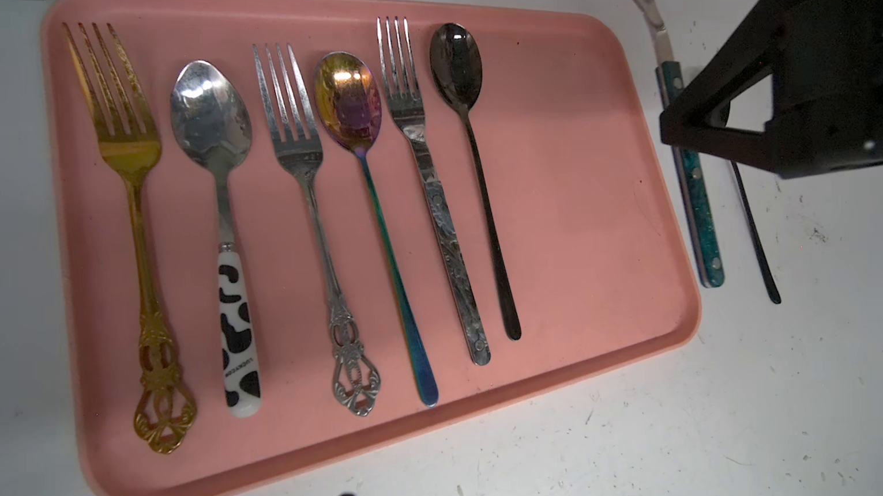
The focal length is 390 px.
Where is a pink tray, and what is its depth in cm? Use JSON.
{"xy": [604, 285], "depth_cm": 29.5}
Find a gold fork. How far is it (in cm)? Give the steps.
Pixel: (127, 136)
Opposite edges: (104, 40), (176, 448)
Span in the image = √((176 - 104)² + (448 - 40)²) = 414 px
True span ≈ 21.0 cm
Depth = focal length × true span / span in the image = 390 × 21.0 / 414 = 19.8 cm
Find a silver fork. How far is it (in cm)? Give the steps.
Pixel: (400, 83)
Opposite edges: (386, 18), (470, 355)
Span in the image = √((470 - 386)² + (355 - 18)²) = 347 px
True span ≈ 23.1 cm
Depth = focal length × true span / span in the image = 390 × 23.1 / 347 = 26.0 cm
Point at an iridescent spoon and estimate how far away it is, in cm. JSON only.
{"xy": [346, 95], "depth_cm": 24.1}
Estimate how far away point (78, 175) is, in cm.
20.2
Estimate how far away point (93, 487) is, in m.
0.176
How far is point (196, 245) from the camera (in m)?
0.213
